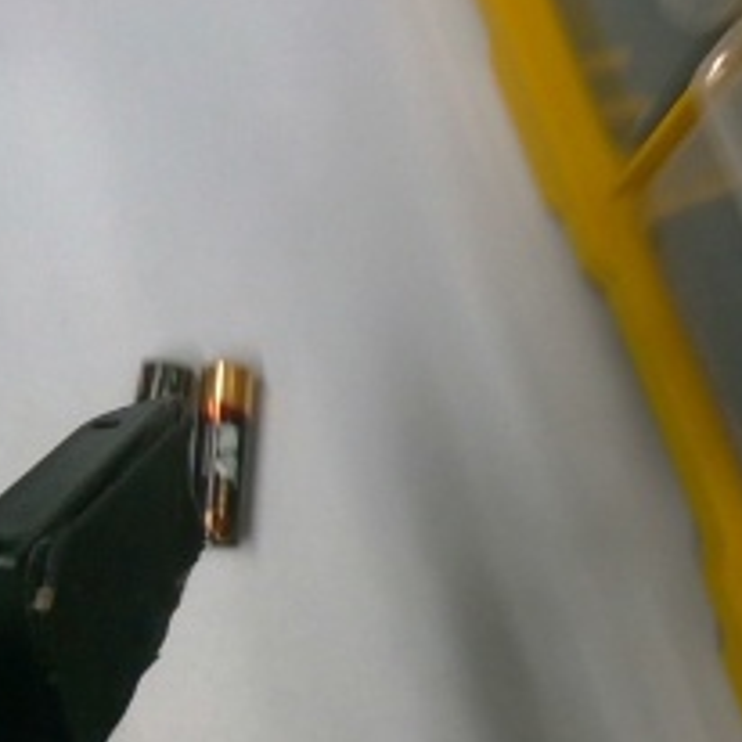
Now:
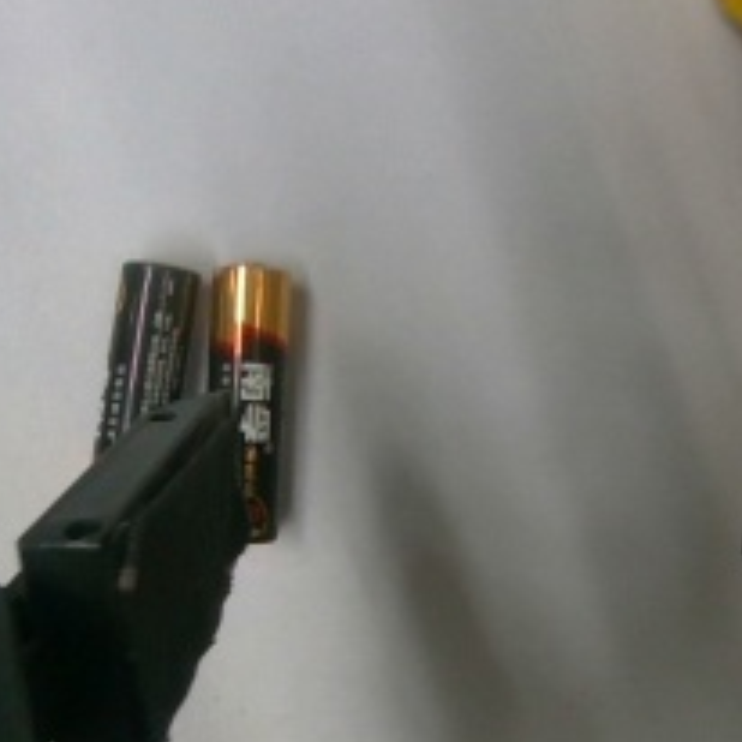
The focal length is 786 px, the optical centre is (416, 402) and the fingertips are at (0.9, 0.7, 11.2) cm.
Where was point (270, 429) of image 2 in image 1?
[237, 471]
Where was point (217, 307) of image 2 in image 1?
[204, 392]
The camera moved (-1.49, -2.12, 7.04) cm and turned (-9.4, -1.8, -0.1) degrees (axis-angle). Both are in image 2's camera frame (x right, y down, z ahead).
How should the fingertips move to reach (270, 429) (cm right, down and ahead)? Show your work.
Same point in image 1: (237, 471)
Lens distortion: small
Corrected for the turn = (237, 471) rotated by (9.4, 1.8, 0.1) degrees = (263, 341)
Parallax in y = 341 − 429 = -88 px
Pixels from centre = 341 − 402 = -61 px
Depth = (focal length × move down − pixels from centre × move ahead) / parallax = (786 × (-2.12) − (-61) × 7.04) / (-88) = (-1666.32 − (-429.44)) / (-88) = -1236.88 / (-88) = 14.1 cm
Right of the camera = (x − centre x) × depth / focal length = (270 − 416) × 14.1 / 786 = -2.6 cm
Down from the camera = (y − centre y) × depth / focal length = (429 − 402) × 14.1 / 786 = 0.5 cm
From the fingertips = (right, down, depth) − fingertips = (-2.6, 0.5, 14.1) − (0.9, 0.7, 11.2) = (-3.5, -0.2, 2.9) cm
Between the fingers? no
